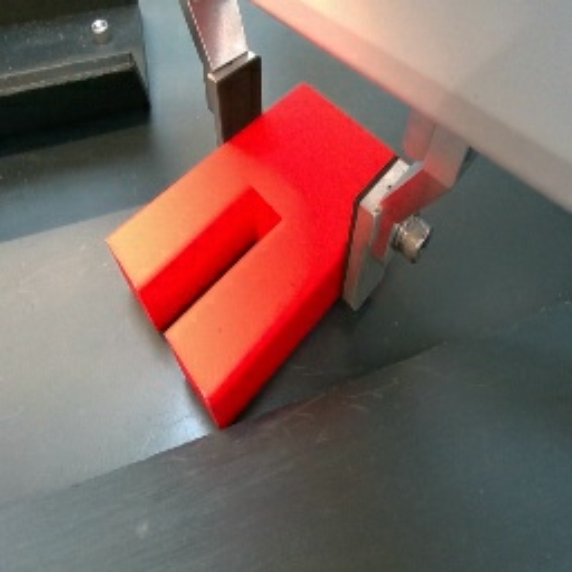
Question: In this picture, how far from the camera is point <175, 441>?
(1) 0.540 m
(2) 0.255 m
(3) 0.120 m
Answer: 3

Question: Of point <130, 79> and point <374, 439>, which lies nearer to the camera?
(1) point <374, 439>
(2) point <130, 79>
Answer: 1

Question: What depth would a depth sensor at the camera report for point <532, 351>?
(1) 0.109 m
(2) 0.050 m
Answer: 1

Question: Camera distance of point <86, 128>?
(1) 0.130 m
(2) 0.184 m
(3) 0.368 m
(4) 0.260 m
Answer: 2

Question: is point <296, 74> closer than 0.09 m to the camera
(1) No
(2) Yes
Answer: 1

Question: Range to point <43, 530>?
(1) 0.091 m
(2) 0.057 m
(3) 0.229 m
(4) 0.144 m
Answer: 1

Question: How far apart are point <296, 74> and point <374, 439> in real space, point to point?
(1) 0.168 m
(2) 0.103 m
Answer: 1

